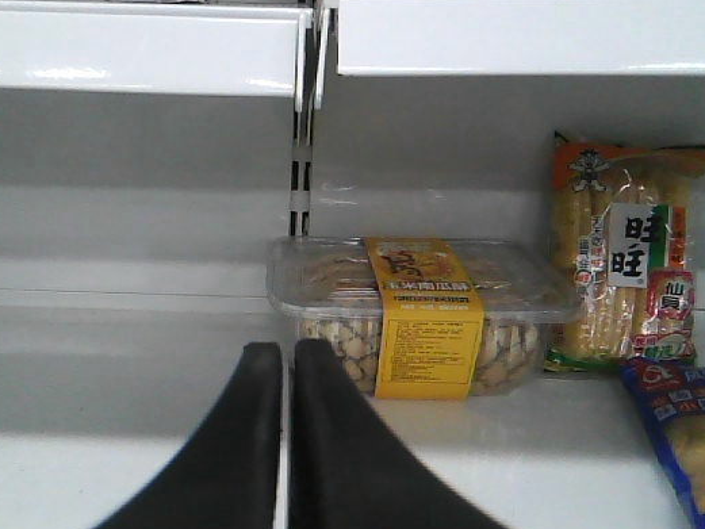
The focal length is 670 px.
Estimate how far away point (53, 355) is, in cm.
59.3
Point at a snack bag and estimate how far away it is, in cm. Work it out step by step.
Position in the image: (625, 260)
Edges: (625, 358), (631, 147)
Size in pixels = sqrt((631 - 625)^2 + (358 - 147)^2) = 211 px
True size ≈ 17.8 cm
Depth = focal length * true size / size in pixels = 670 * 17.8 / 211 = 56.5 cm
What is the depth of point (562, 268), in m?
0.580
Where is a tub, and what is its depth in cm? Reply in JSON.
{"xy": [420, 318], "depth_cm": 48.8}
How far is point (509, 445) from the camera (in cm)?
48.0
